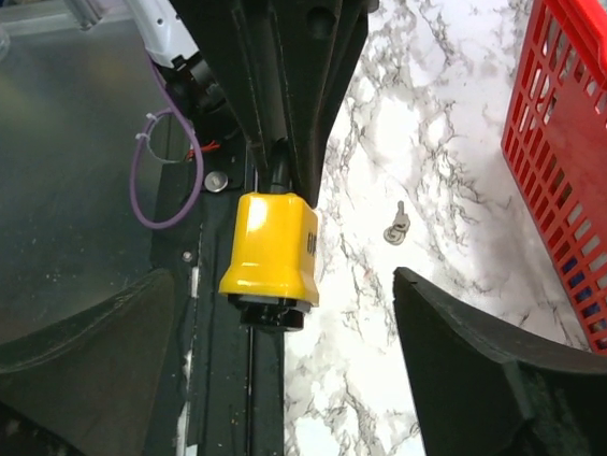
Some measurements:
What's the depth to the spot at (546, 302)? Use a full sentence.
=> The z-distance from the camera to the spot at (546, 302) is 16.6 inches.
Need the farther of the spot at (24, 309) and the spot at (78, 365) from the camera. Use a full sentence.
=> Of the spot at (24, 309) and the spot at (78, 365), the one with the larger depth is the spot at (24, 309).
The spot at (269, 310) or the spot at (64, 10): which one is nearer the camera? Use a full sentence.
=> When the spot at (269, 310) and the spot at (64, 10) are compared by distance to the camera, the closer is the spot at (269, 310).
Find the distance between the spot at (536, 295) and the camera. Use a full sentence.
=> In camera coordinates, the spot at (536, 295) has a depth of 16.8 inches.
Calculate the distance from the spot at (71, 218) to the spot at (64, 10). Use a full sentence.
=> distance from the spot at (71, 218) to the spot at (64, 10) is roughly 16.3 inches
Where along the depth axis is the spot at (71, 218), counting from the camera? Use a full sentence.
=> The range from the camera to the spot at (71, 218) is 21.3 inches.
